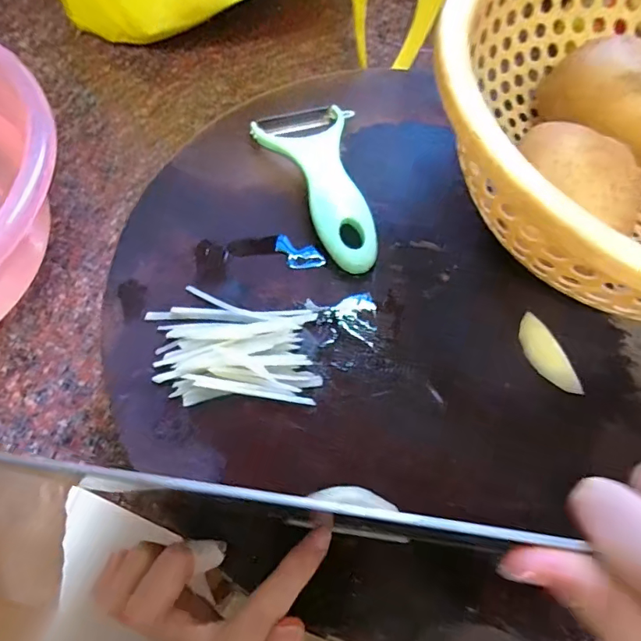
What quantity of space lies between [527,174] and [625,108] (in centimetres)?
12.7

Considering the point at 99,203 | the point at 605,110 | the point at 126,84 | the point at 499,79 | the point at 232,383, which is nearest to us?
the point at 232,383

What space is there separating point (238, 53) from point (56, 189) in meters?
0.189

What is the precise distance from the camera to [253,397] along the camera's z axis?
0.762ft

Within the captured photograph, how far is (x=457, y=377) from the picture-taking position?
0.802 ft

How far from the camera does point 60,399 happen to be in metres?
0.273

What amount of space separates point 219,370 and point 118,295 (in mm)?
73

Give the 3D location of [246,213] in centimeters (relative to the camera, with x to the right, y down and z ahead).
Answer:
(-4.5, -6.4, 28.3)

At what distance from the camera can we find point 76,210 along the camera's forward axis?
327mm

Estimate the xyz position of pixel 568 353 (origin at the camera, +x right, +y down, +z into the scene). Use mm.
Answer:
(130, 17, 249)

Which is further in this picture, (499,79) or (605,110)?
(499,79)

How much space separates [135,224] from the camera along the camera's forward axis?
0.892 ft

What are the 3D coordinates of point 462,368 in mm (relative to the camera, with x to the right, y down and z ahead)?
(74, 25, 247)

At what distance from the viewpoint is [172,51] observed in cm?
39.4

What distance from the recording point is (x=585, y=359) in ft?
0.816

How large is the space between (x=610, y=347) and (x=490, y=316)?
0.064 m

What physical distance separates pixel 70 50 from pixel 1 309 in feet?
0.823

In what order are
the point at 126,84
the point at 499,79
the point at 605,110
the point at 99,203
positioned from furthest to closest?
the point at 126,84, the point at 99,203, the point at 499,79, the point at 605,110

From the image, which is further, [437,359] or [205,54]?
[205,54]

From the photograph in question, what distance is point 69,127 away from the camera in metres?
0.355

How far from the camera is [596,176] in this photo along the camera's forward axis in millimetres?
226

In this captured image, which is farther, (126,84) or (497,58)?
(126,84)

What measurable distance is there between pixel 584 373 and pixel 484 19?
19.2cm
